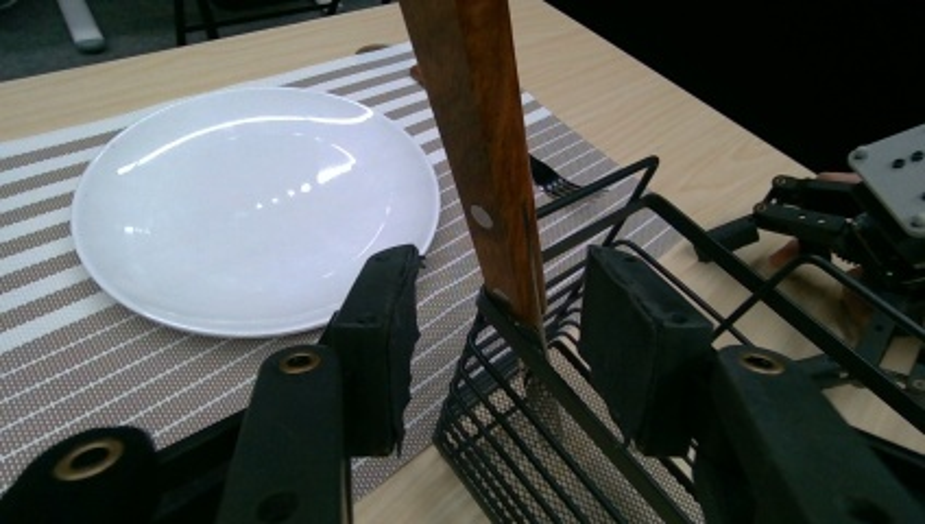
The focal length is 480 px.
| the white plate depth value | 290mm |
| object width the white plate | 195mm |
